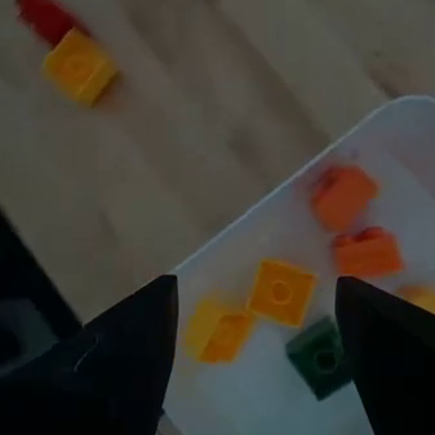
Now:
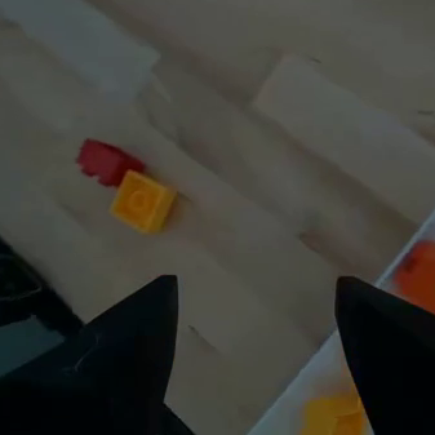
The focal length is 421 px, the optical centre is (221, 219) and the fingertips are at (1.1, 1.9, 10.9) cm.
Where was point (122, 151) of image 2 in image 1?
[66, 7]
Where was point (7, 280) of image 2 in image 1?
out of view
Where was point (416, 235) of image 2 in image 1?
[330, 147]
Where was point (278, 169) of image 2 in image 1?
[225, 73]
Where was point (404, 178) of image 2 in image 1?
[342, 107]
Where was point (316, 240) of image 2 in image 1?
[243, 149]
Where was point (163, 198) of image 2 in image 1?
[100, 71]
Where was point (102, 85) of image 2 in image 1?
out of view
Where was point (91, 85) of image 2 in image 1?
out of view
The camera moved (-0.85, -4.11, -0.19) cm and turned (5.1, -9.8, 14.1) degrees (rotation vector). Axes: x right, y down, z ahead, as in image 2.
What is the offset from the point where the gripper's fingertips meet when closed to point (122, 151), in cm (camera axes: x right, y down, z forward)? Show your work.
Same point in image 1: (66, 7)
Lens distortion: small
Without the rotation = (66, 7) rotated by (-5.1, 9.8, -14.1) degrees = (109, 93)
Parallax in y = 93 − 151 = -58 px
Pixels from centre = 93 − 219 = -126 px
Depth = (focal length × move down − pixels from centre × move ahead) / parallax = (421 × (-4.11) − (-126) × (-0.19)) / (-58) = (-1730.31 − 23.94) / (-58) = -1754.25 / (-58) = 30.2 cm
Right of the camera = (x − centre x) × depth / focal length = (122 − 221) × 30.2 / 421 = -7.1 cm
Down from the camera = (y − centre y) × depth / focal length = (151 − 219) × 30.2 / 421 = -4.9 cm
Offset = (right, down, depth) − fingertips = (-7.1, -4.9, 30.2) − (1.1, 1.9, 10.9) = (-8.2, -6.8, 19.3) cm
Between the fingers? no
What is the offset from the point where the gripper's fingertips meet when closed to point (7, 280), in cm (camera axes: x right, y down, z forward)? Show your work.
Same point in image 1: out of view, so can't triangulate
Estimated depth ≈ 30.2 cm
Right of the camera ≈ -15.5 cm
Down from the camera ≈ 4.4 cm
Offset = (right, down, depth) − fingertips = (-15.5, 4.4, 30.2) − (1.1, 1.9, 10.9) = (-16.6, 2.5, 19.3) cm
Between the fingers? no
